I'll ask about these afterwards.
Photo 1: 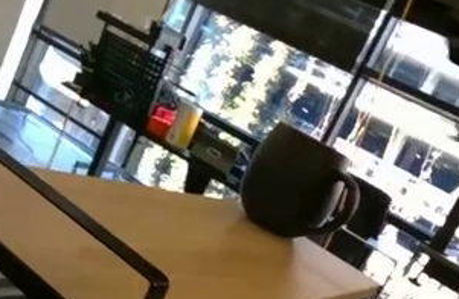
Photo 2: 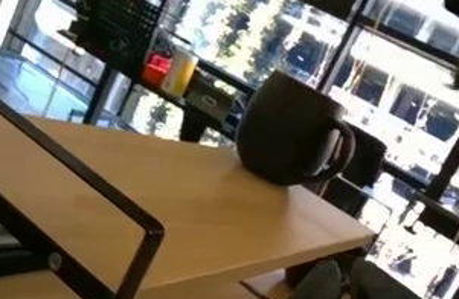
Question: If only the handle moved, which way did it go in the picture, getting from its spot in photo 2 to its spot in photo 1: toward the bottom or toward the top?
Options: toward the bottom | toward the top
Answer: toward the bottom

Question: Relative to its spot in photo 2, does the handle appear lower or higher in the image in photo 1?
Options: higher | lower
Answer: lower

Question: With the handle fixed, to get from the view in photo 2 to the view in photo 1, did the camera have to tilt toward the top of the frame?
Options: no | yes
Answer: yes

